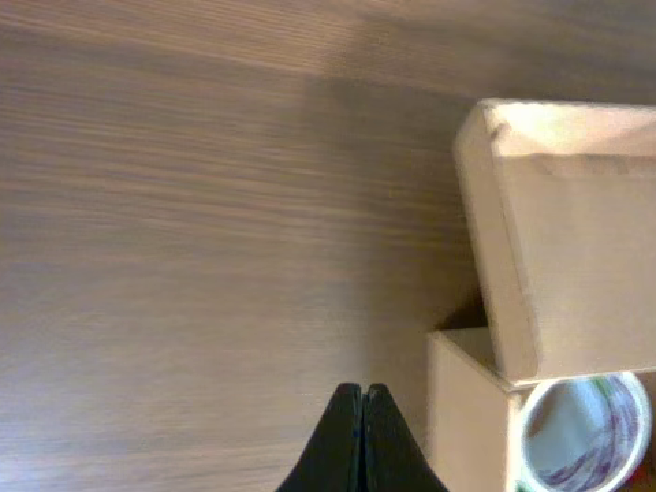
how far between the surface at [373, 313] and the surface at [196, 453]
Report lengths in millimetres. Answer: approximately 145 mm
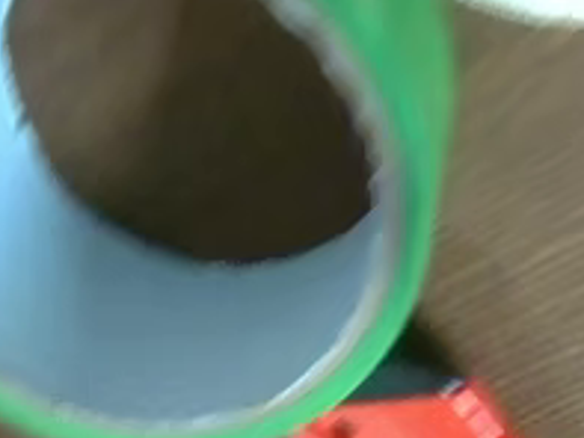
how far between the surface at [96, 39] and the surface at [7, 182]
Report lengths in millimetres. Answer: approximately 30 mm
